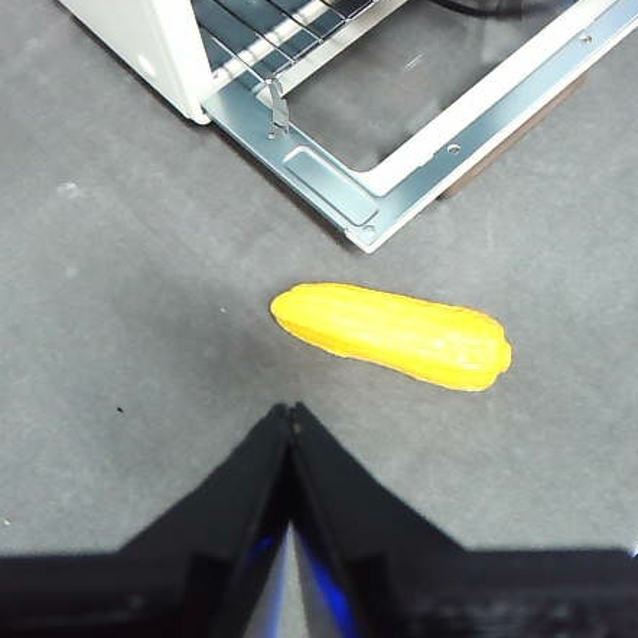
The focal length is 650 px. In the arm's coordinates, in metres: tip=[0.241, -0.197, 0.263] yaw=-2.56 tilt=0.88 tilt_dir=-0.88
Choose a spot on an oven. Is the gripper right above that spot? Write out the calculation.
Oven: at (126, 10)
Going straight down, the gripper lands at: (354, 587)
Gap right in the picture ≈ -0.116 m
Gap up in the picture ≈ 0.310 m
Picture right, in the arm's axes = (cos(yaw), sin(yaw)) = (cos(-2.56), sin(-2.56)) = (-0.836, -0.549)
Picture up, in the arm's axes = (-sin(yaw), cos(yaw)) = (0.549, -0.836)
Move = gap right · picture right + gap up · picture up = -0.116 · (-0.836, -0.549) + 0.310 · (0.549, -0.836) = (0.267, -0.195) m
New position = tip + move = (0.241, -0.197) + (0.267, -0.195) = (0.508, -0.392) m
Distance to move = √(0.267² + (-0.195)²) = 0.331 m
Lined up (within 0.02 m)? 0.331 ≥ 0.02, so no
